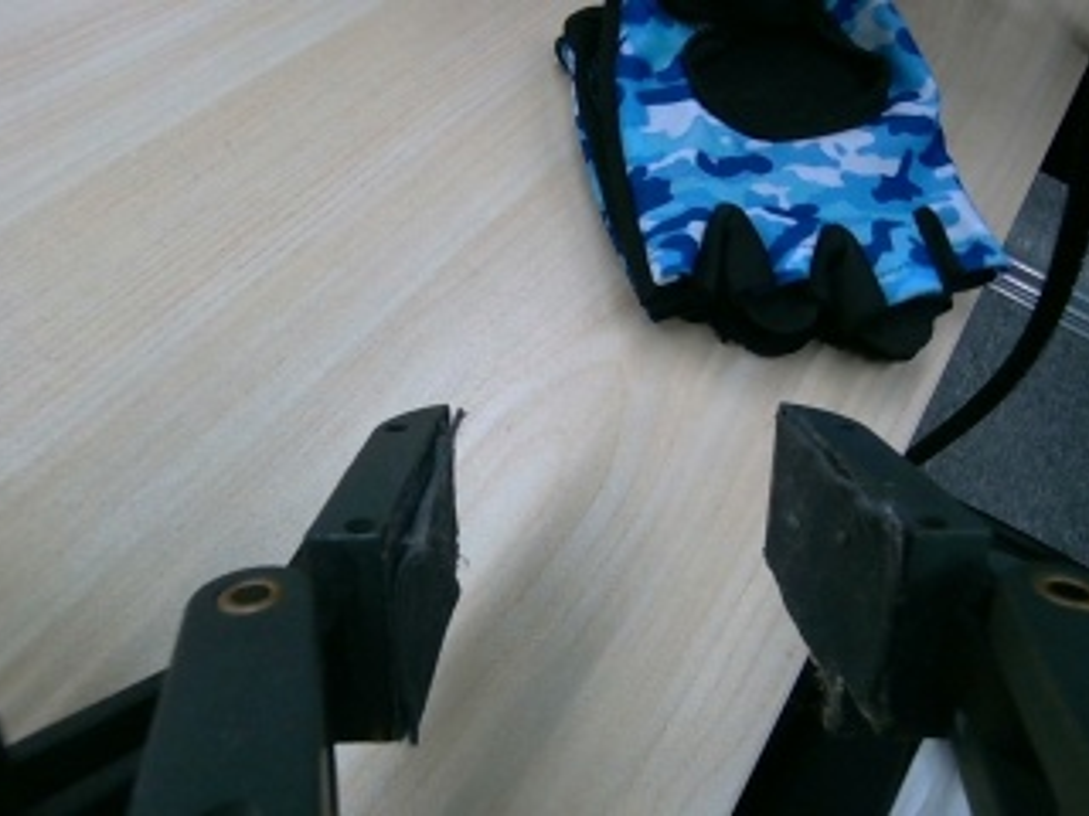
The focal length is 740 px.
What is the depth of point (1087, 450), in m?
1.00
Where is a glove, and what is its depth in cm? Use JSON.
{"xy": [791, 154], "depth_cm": 17.5}
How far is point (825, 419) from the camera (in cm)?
9.6
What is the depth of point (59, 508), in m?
0.13
